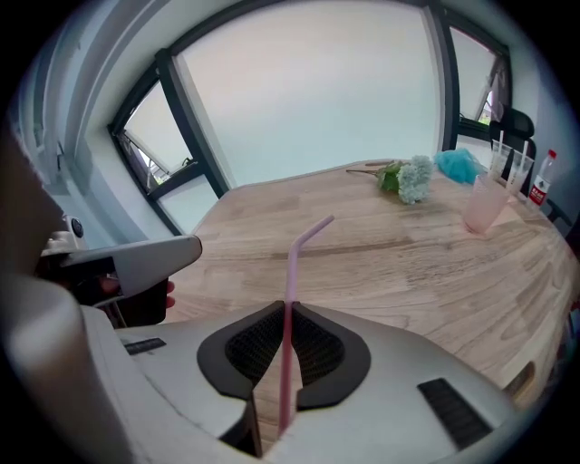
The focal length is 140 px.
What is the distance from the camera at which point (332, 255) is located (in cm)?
21.4

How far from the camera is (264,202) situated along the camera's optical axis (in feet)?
1.363

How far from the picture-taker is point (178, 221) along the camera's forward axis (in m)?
1.237

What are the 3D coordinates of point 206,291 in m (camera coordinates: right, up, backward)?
(-0.155, -0.110, -0.220)

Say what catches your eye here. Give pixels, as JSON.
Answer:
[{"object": "pink bendy straw", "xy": [292, 272]}, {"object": "translucent pink cup", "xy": [482, 204]}]

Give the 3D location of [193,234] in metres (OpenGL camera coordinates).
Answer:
(-0.313, -0.005, -0.394)

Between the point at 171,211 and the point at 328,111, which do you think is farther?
the point at 171,211

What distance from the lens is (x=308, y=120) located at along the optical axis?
2.110 feet

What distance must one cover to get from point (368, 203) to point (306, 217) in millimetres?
148

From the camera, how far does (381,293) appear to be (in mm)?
149

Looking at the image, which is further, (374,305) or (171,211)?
(171,211)

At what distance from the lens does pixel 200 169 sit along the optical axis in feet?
2.585

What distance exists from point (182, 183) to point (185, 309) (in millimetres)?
1082

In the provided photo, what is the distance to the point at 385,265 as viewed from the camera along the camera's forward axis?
17.3 cm

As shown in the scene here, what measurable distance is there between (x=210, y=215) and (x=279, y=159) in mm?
587

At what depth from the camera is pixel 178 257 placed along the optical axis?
0.094 m

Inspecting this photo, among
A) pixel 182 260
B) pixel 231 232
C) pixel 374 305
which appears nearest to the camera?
pixel 182 260

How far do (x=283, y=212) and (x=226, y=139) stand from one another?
788 millimetres
